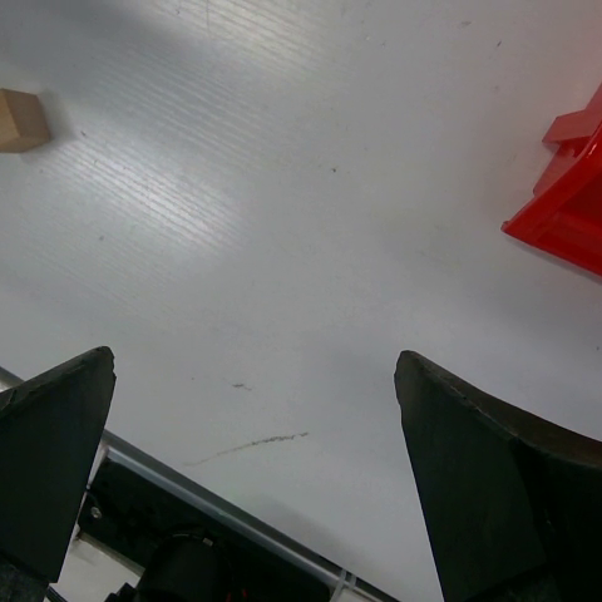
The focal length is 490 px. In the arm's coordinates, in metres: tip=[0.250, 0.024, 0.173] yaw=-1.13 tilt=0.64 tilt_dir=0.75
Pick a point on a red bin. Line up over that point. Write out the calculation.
Red bin: pixel (582, 225)
Going straight down, the gripper lands at: (324, 260)
Gap right in the image ≈ 0.127 m
Gap up in the image ≈ 0.030 m
Image right, in the arm's axes = (cos(yaw), sin(yaw)) = (cos(-1.13), sin(-1.13)) = (0.427, -0.904)
Image up, in the arm's axes = (-sin(yaw), cos(yaw)) = (0.904, 0.427)
Move = gap right × image right + gap up × image up = 0.127 × (0.427, -0.904) + 0.030 × (0.904, 0.427) = (0.081, -0.102) m
Target = tip + move = (0.250, 0.024) + (0.081, -0.102) = (0.331, -0.078) m
Distance to move = √(0.081² + (-0.102)²) = 0.130 m
Lined up before the move (within 0.02 m)? 0.130 ≥ 0.02, so no
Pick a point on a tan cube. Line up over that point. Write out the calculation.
Tan cube: pixel (8, 118)
Going straight down, the gripper lands at: (324, 260)
Gap right in the image ≈ -0.188 m
Gap up in the image ≈ 0.084 m
Image right, in the arm's axes = (cos(yaw), sin(yaw)) = (cos(-1.13), sin(-1.13)) = (0.427, -0.904)
Image up, in the arm's axes = (-sin(yaw), cos(yaw)) = (0.904, 0.427)
Move = gap right × image right + gap up × image up = -0.188 × (0.427, -0.904) + 0.084 × (0.904, 0.427) = (-0.004, 0.206) m
Target = tip + move = (0.250, 0.024) + (-0.004, 0.206) = (0.246, 0.230) m
Distance to move = √((-0.004)² + 0.206²) = 0.206 m
Lined up before the move (within 0.02 m)? 0.206 ≥ 0.02, so no
